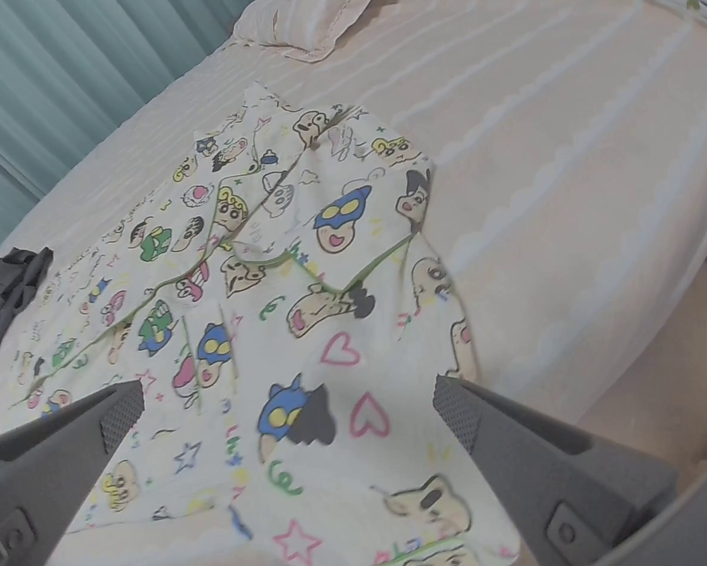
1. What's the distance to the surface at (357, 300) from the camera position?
7.8 inches.
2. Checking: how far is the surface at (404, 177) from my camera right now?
8.8 inches.
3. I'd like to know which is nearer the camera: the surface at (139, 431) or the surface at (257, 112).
The surface at (139, 431).
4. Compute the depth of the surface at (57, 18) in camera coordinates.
24.9 inches.
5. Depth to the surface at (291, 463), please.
6.6 inches.
